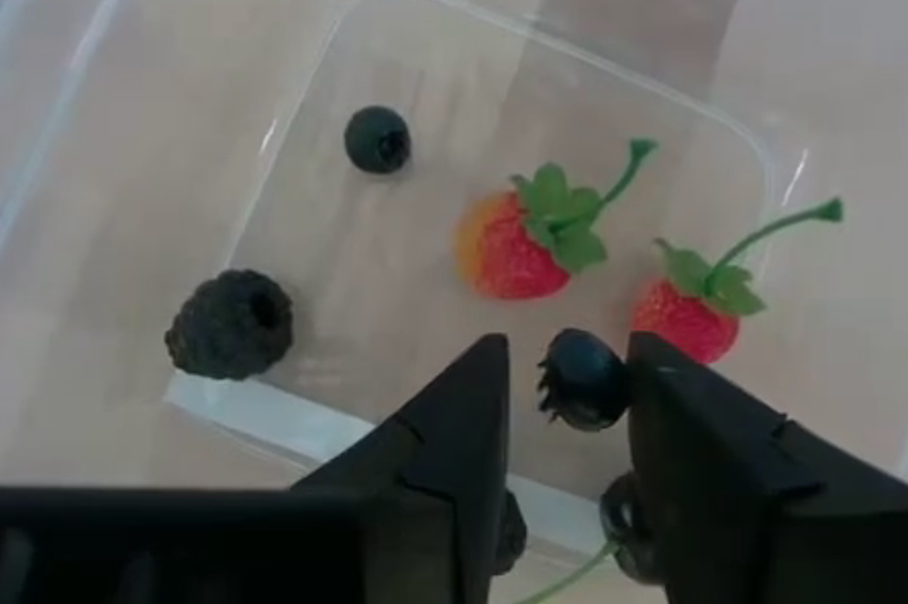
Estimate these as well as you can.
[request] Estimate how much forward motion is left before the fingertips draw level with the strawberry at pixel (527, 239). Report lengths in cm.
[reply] approximately 4.9 cm
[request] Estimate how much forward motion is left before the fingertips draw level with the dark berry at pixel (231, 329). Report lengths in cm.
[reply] approximately 3.4 cm
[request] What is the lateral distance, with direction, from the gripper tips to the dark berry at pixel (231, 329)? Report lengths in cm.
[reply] 7.1 cm left
